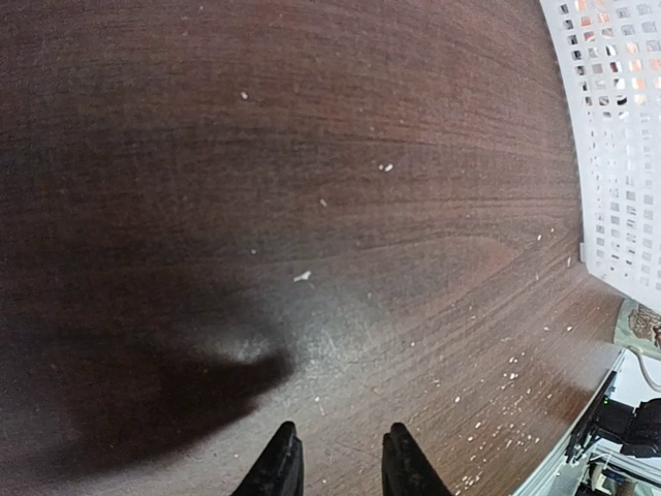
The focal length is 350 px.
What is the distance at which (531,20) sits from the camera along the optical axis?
0.166 metres

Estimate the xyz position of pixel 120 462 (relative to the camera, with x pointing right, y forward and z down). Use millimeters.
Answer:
(-67, 79, 62)

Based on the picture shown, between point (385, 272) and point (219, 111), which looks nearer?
point (219, 111)

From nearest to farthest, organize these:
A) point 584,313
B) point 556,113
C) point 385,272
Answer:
point 385,272, point 556,113, point 584,313

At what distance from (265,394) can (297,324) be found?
0.99 inches

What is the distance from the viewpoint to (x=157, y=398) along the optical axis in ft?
0.279

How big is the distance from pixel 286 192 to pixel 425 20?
9.6 centimetres

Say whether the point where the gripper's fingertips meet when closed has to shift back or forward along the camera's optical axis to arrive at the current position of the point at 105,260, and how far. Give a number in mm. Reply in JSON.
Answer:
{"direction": "back", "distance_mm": 19}

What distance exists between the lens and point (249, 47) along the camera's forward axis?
0.277ft

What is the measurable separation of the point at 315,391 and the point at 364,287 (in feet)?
0.131

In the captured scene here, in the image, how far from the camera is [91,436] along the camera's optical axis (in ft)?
0.243

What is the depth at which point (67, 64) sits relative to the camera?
2.32 inches

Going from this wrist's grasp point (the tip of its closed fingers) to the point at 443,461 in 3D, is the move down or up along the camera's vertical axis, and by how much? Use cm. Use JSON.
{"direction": "down", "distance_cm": 6.5}

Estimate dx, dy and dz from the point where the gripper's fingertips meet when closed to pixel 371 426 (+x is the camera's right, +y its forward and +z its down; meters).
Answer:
(0.012, 0.040, 0.017)

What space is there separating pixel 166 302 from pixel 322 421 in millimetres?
72

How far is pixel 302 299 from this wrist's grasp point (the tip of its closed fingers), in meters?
0.044

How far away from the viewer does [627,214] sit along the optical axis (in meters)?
0.190

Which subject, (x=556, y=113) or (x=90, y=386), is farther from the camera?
(x=556, y=113)

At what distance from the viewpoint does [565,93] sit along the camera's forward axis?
0.199 metres

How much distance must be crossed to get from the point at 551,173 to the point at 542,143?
22mm

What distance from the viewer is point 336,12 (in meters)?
0.097

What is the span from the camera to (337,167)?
0.106 m

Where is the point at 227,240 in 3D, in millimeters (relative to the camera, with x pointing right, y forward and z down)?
(-30, 91, -5)

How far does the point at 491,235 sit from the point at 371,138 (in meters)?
0.084

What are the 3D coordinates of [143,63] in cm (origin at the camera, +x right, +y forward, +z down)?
(-5.0, 7.0, -5.0)

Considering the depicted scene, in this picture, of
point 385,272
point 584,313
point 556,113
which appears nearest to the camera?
point 385,272

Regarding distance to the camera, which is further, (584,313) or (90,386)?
(584,313)
